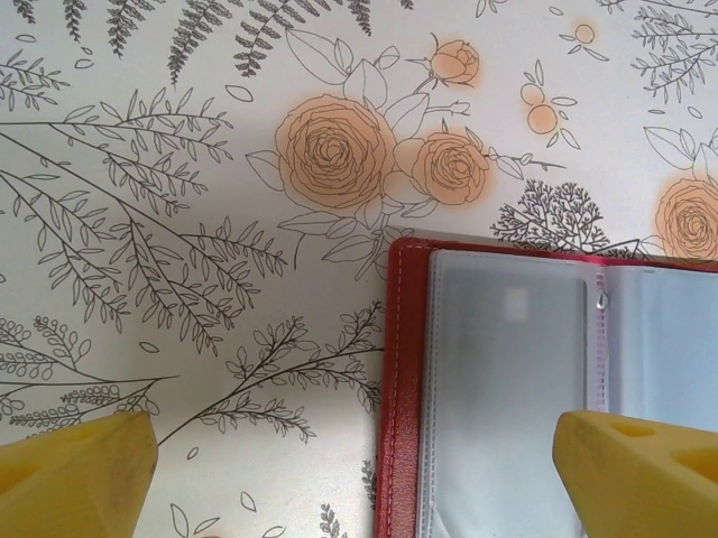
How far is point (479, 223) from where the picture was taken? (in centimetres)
15.4
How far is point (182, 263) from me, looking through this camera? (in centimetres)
13.3
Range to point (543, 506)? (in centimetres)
14.4
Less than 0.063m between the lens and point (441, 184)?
no
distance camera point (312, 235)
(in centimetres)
14.2
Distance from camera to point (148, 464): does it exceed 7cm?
yes
